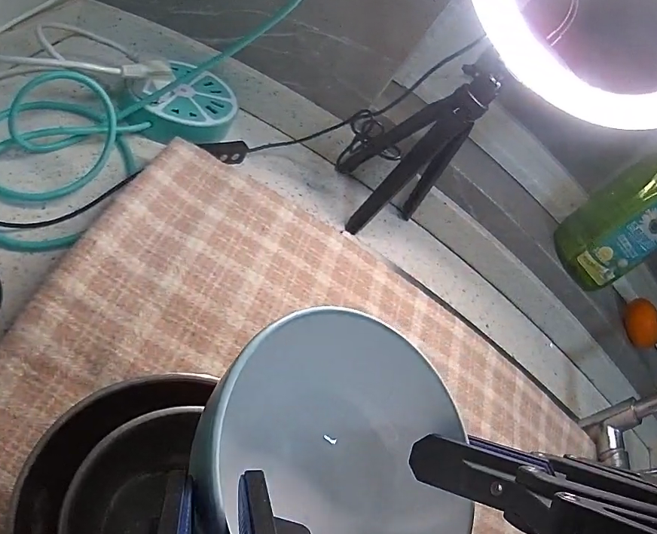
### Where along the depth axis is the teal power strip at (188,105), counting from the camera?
Approximately 41.0 centimeters.

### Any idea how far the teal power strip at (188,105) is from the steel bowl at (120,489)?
Approximately 35.6 centimeters.

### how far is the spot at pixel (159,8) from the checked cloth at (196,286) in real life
Approximately 35.0 centimeters.

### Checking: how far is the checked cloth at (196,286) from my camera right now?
Approximately 29.3 centimeters.

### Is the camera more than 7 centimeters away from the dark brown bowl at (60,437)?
Yes.

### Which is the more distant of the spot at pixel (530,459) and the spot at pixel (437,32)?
The spot at pixel (437,32).

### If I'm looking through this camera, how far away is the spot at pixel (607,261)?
Approximately 51.3 centimeters.

